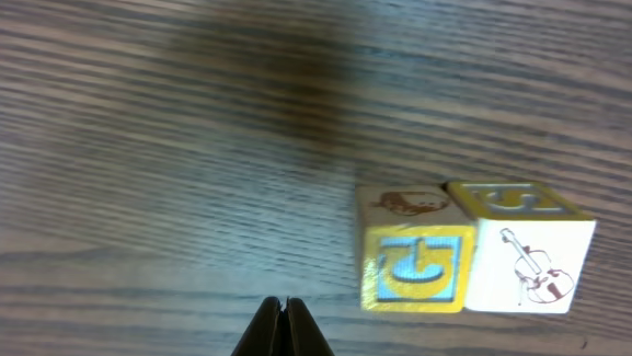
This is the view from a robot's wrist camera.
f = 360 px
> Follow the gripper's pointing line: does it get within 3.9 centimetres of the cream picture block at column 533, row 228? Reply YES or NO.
NO
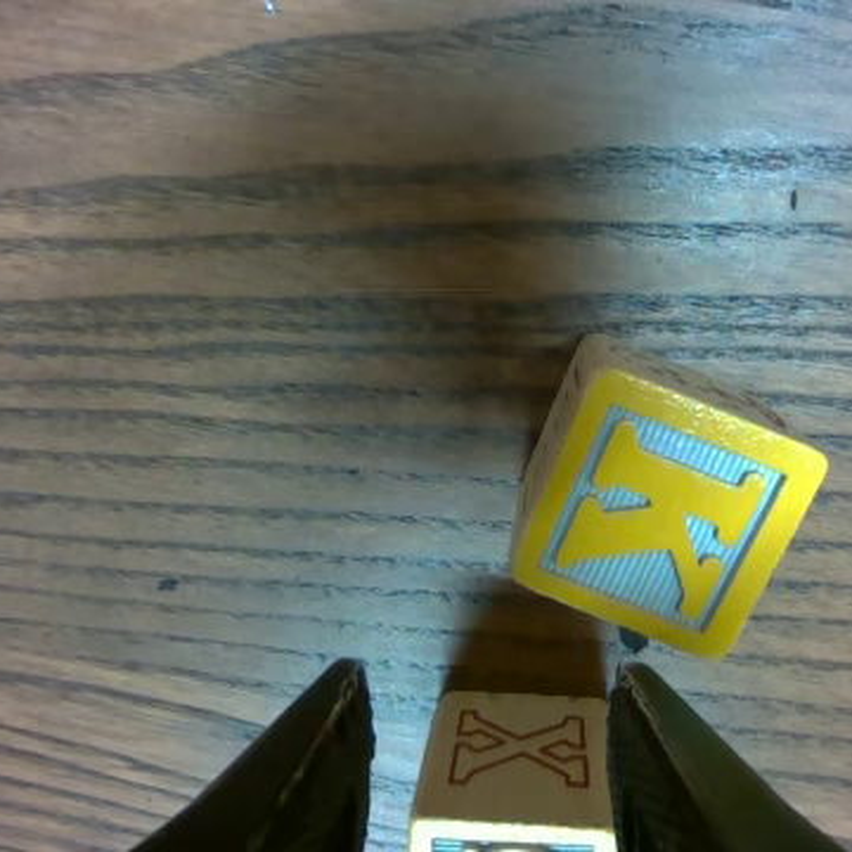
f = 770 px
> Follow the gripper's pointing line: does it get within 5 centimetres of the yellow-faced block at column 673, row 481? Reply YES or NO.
YES
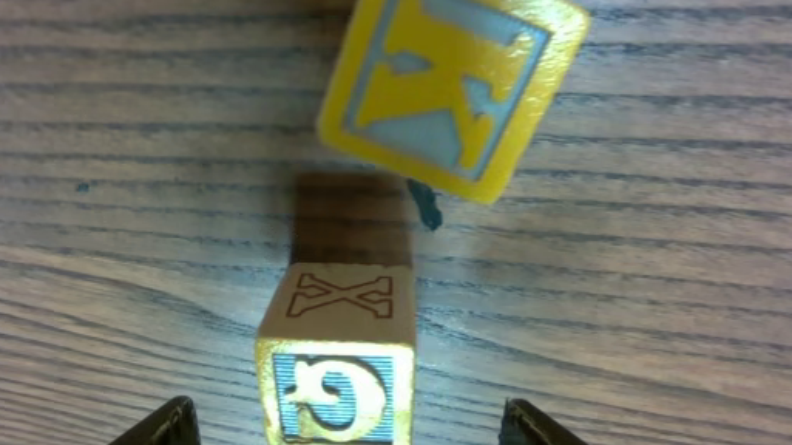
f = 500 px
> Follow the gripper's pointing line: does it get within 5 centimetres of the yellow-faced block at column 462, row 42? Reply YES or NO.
NO
